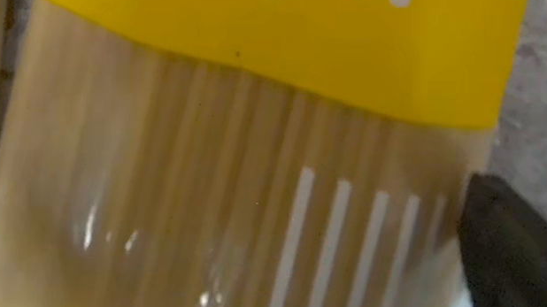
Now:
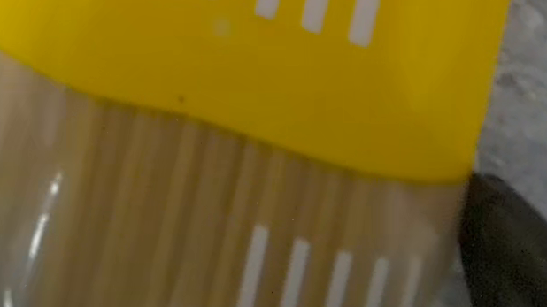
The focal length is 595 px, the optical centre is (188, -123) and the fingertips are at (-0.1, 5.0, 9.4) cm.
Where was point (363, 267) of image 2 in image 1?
[398, 204]
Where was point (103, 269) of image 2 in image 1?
[164, 202]
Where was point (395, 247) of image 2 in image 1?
[426, 186]
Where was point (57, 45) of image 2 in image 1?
[124, 5]
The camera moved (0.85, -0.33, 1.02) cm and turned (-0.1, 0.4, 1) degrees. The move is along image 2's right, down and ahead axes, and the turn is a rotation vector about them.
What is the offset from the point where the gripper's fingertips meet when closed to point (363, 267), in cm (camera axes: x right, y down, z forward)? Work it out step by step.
In image 1: (398, 204)
Lens distortion: small
With the camera's turn undone = (398, 204) rotated by (0.1, -0.4, -1) degrees = (399, 198)
Shift in y = 198 − 267 = -69 px
Pixels from centre = 198 − (-123) = 321 px
Depth = (focal length × move down − pixels from centre × move ahead) ÷ shift = (595 × (-0.33) − 321 × 1.02) ÷ (-69) = (-196.35 − 327.42) ÷ (-69) = -523.77 ÷ (-69) = 7.6 cm
Right of the camera ≈ 2.3 cm
Down from the camera ≈ 4.7 cm
Offset = (right, down, depth) − fingertips = (2.3, 4.7, 7.6) − (-0.1, 5.0, 9.4) = (2.4, -0.3, -1.8) cm
Between the fingers? maybe
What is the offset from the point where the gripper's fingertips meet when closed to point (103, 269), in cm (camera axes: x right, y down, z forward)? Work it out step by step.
In image 1: (164, 202)
Lens distortion: small
With the camera's turn undone = (164, 202) rotated by (0.1, -0.4, -1) degrees = (166, 201)
Shift in y = 201 − 269 = -68 px
Pixels from centre = 201 − (-123) = 324 px
Depth = (focal length × move down − pixels from centre × move ahead) ÷ shift = (595 × (-0.33) − 324 × 1.02) ÷ (-68) = (-196.35 − 330.48) ÷ (-68) = -526.83 ÷ (-68) = 7.7 cm
Right of the camera ≈ -1.1 cm
Down from the camera ≈ 4.8 cm
Offset = (right, down, depth) − fingertips = (-1.1, 4.8, 7.7) − (-0.1, 5.0, 9.4) = (-1.0, -0.2, -1.7) cm
Between the fingers? yes
